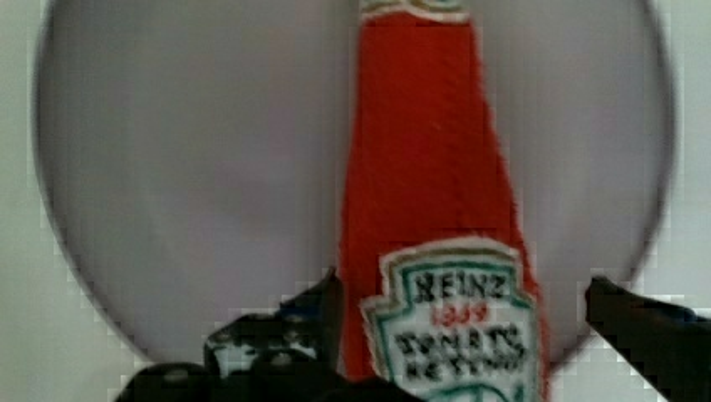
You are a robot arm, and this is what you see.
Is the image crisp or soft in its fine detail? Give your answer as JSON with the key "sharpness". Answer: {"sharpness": "soft, with blurry detail and blocky compression marks"}
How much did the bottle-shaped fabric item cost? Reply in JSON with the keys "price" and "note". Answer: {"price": null, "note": "The photo doesn't show what it cost, so I can't tell."}
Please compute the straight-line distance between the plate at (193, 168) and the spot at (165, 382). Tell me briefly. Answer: The plate at (193, 168) and the spot at (165, 382) are 12.7 centimeters apart.
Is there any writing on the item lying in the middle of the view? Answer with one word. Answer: Yes
